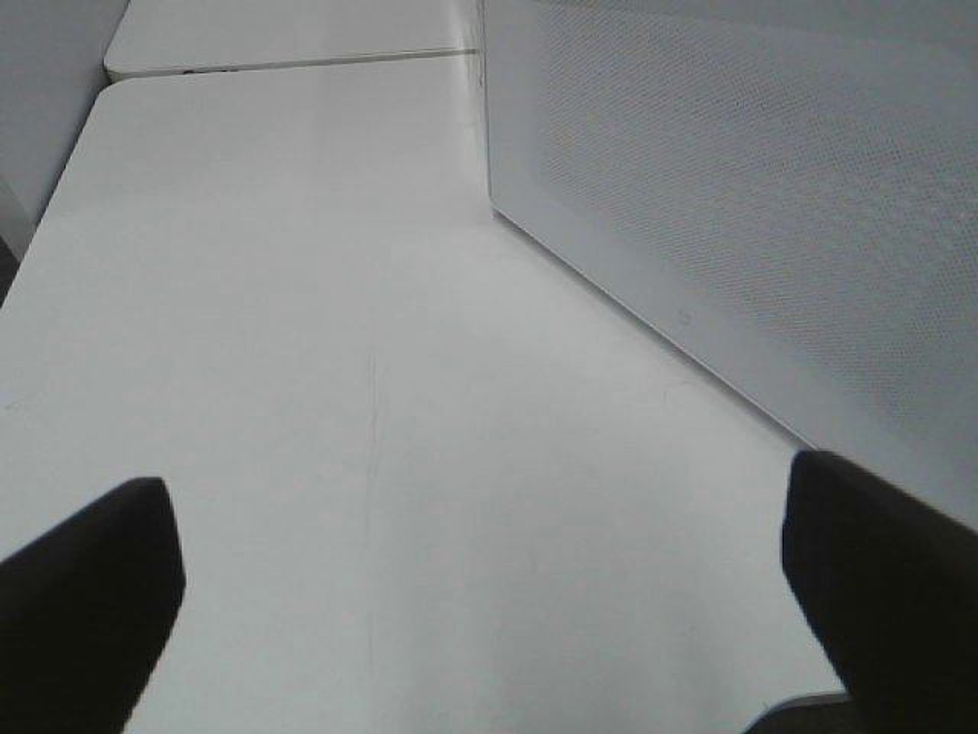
Please estimate the fingertips' distance from the white microwave located at (755, 167). Reply in plain English. About 27.2 centimeters.
